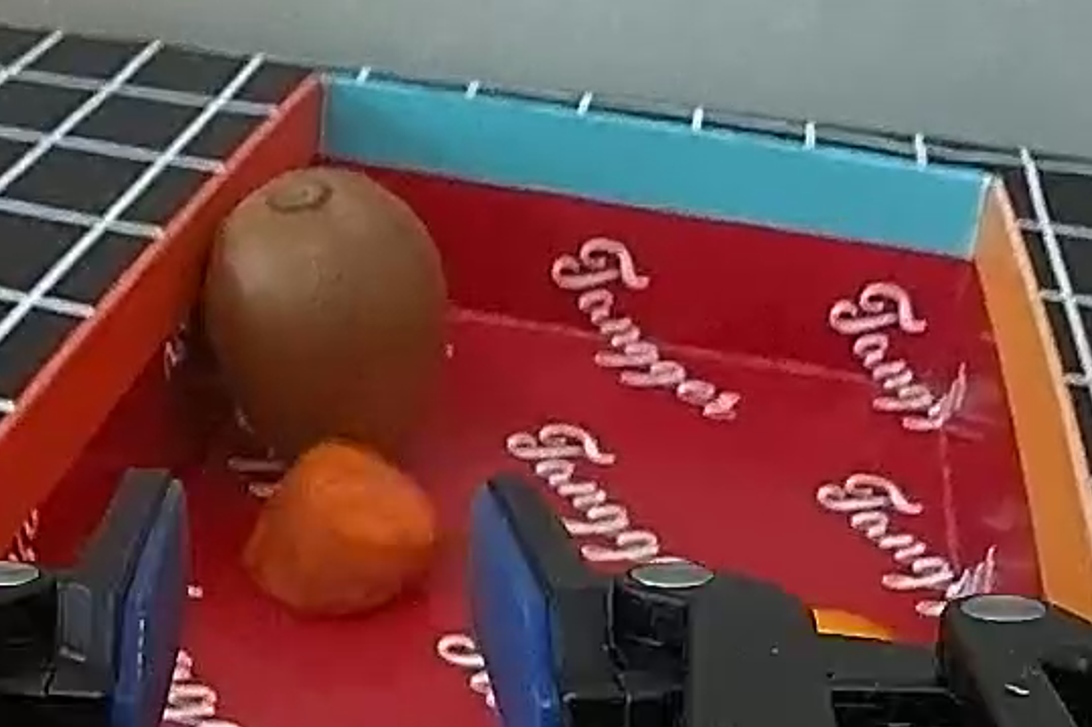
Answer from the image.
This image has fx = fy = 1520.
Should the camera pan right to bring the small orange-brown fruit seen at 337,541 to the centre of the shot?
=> No.
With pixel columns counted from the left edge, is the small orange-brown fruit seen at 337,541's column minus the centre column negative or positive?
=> Negative.
